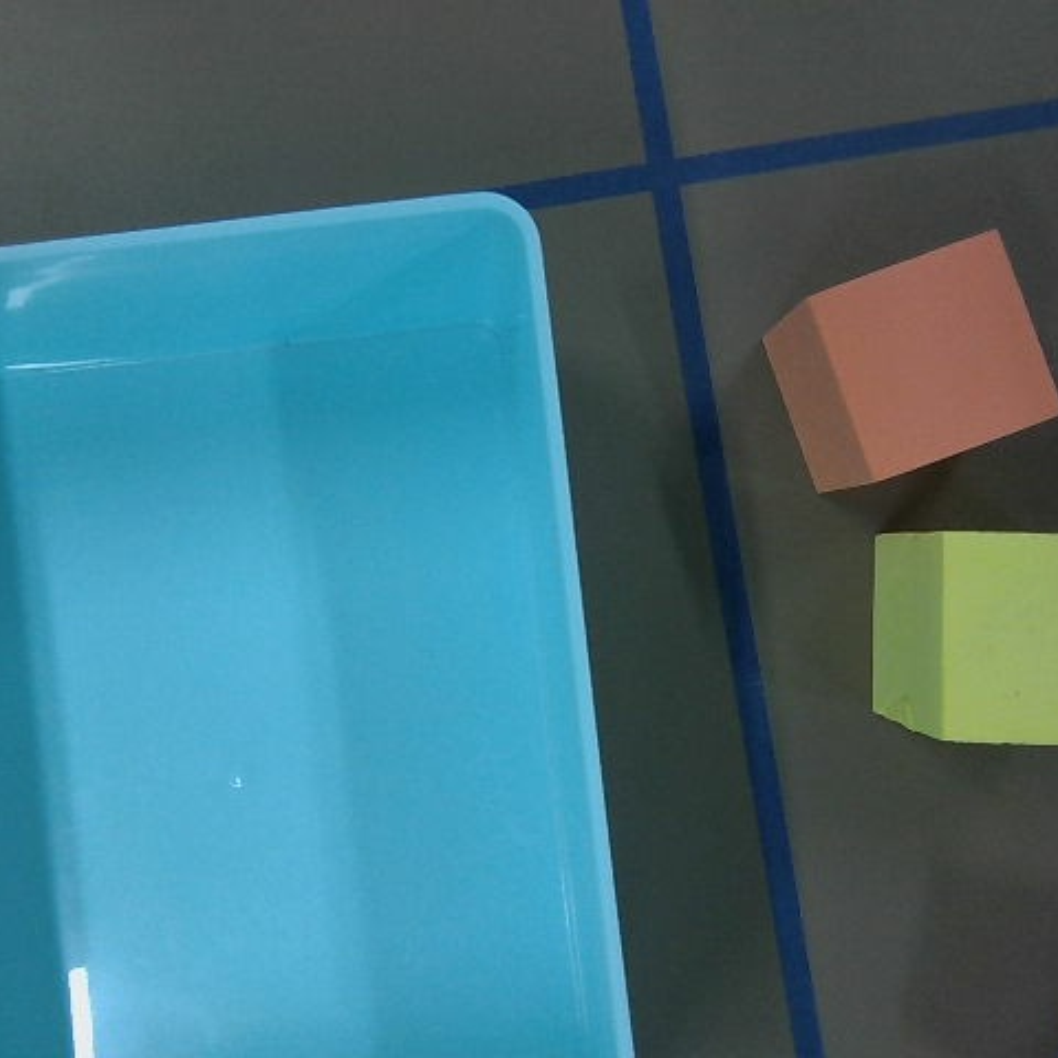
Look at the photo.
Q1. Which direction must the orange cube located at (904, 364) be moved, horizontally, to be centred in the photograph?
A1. Left

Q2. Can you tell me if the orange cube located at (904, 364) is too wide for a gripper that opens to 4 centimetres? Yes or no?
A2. Yes

